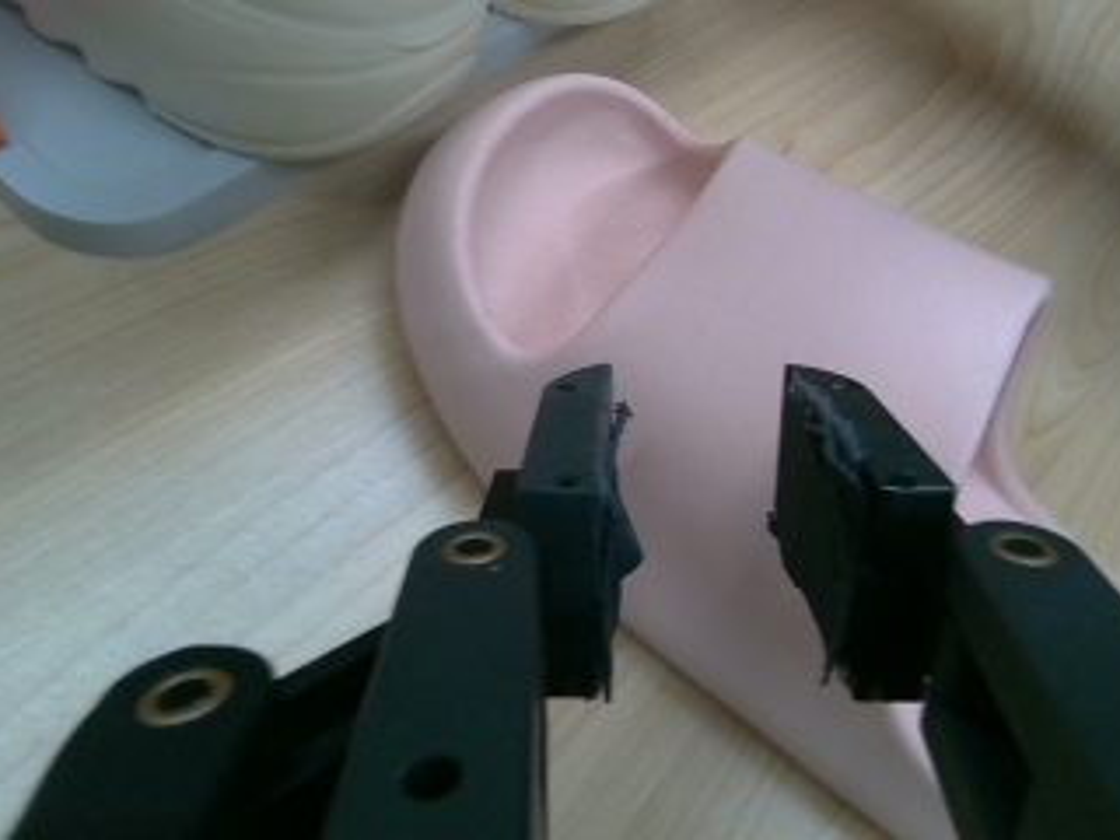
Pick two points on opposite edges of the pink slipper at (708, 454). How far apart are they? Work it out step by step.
True size ≈ 10.4 cm
Endpoints: (628, 622), (836, 186)
Size in the image = sqrt((836 - 628)^2 + (622 - 186)^2) = 483 px
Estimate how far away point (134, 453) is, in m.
0.154
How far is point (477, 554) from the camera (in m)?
0.074
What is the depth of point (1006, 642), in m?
0.063
